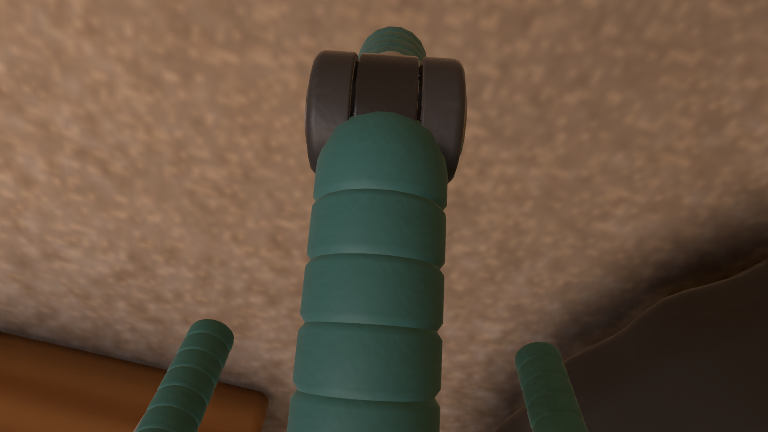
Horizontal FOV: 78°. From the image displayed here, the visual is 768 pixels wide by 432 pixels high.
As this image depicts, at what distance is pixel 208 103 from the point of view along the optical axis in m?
0.250

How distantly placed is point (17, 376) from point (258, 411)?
0.168 meters

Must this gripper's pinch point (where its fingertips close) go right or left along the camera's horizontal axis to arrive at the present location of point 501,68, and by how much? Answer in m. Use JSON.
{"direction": "right", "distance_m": 0.059}

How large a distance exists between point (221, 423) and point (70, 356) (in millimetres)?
124

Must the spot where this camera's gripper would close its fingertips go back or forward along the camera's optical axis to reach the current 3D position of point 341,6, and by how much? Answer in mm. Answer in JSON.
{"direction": "forward", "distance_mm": 89}

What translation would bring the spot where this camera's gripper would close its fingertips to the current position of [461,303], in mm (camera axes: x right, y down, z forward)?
(54, 44, 191)

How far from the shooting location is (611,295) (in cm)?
31.4

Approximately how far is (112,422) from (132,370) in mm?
42

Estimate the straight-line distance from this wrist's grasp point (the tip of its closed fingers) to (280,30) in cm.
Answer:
15.0

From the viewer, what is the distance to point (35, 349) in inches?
13.83

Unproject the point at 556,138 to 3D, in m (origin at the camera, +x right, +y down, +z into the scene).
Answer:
(0.092, -0.041, 0.254)

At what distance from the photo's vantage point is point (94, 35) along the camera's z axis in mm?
233

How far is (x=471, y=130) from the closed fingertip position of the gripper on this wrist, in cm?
14.4

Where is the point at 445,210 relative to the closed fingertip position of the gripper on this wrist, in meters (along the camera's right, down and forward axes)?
(0.038, -0.018, 0.150)

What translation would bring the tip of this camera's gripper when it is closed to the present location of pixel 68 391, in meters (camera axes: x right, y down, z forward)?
(-0.221, 0.109, 0.203)

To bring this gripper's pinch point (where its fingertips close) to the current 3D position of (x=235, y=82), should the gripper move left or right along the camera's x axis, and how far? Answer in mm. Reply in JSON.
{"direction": "left", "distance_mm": 75}

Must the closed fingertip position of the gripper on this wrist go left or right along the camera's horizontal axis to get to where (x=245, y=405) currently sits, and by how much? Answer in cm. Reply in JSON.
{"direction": "left", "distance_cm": 10.6}

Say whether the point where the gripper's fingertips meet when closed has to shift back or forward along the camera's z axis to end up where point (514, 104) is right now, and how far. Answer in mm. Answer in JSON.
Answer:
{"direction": "forward", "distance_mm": 112}

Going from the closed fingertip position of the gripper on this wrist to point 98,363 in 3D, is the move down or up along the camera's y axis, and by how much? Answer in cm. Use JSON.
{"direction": "down", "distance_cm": 9.6}

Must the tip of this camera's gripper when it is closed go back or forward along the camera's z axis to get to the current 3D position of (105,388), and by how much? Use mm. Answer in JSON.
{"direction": "forward", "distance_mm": 213}
